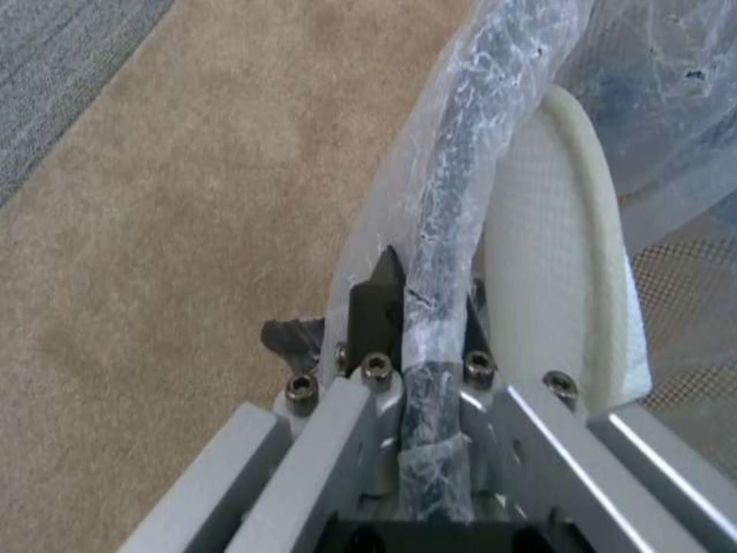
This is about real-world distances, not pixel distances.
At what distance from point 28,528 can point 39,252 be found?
19.8 cm

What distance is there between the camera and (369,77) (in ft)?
1.85

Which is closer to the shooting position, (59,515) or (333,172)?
(59,515)

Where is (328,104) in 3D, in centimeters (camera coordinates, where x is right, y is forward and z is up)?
(-5.6, 52.7, 18.4)

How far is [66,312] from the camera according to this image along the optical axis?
35.8 centimetres

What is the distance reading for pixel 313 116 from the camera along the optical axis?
1.682ft

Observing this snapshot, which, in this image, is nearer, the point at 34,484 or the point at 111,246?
the point at 34,484

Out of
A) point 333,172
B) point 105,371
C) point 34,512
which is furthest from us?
point 333,172

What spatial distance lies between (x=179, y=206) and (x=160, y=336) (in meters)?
0.12

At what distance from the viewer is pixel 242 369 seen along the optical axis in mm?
369

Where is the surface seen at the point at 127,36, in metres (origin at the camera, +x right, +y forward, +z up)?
(-0.331, 0.509, 0.250)

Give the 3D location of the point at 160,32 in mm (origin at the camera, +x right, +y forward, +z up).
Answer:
(-291, 521, 259)

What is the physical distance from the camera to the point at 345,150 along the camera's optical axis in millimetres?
499

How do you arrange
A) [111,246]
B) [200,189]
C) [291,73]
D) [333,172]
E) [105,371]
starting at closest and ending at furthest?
1. [105,371]
2. [111,246]
3. [200,189]
4. [333,172]
5. [291,73]

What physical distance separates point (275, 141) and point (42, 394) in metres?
0.31

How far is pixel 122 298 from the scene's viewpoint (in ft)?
1.22

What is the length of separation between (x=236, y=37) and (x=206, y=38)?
0.04m

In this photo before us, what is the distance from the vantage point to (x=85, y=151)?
428 mm

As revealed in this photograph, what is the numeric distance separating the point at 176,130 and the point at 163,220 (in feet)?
0.34

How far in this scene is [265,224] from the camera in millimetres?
435

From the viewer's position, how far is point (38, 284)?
36.2 cm

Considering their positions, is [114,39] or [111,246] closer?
[111,246]

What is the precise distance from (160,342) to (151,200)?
132mm
